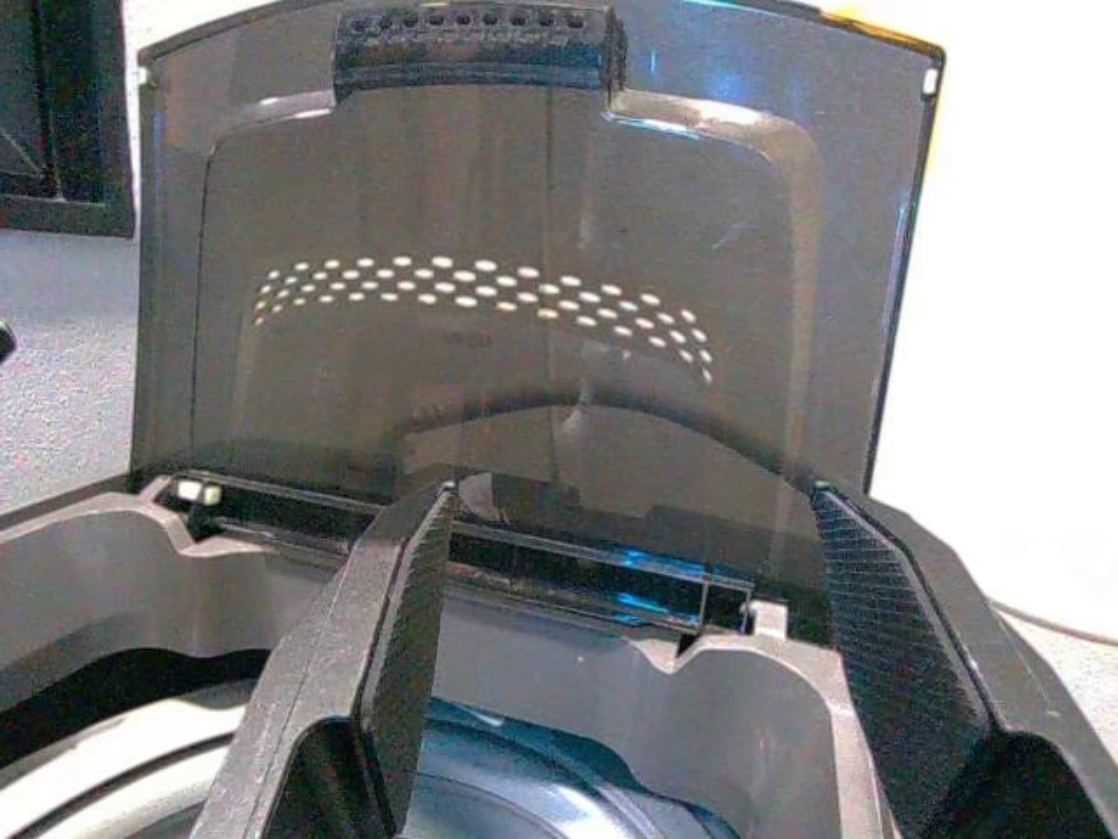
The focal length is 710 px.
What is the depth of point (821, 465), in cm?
33.4
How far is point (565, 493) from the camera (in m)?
0.37
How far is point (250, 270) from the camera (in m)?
0.41
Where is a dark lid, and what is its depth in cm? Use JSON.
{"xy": [565, 257], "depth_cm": 34.2}
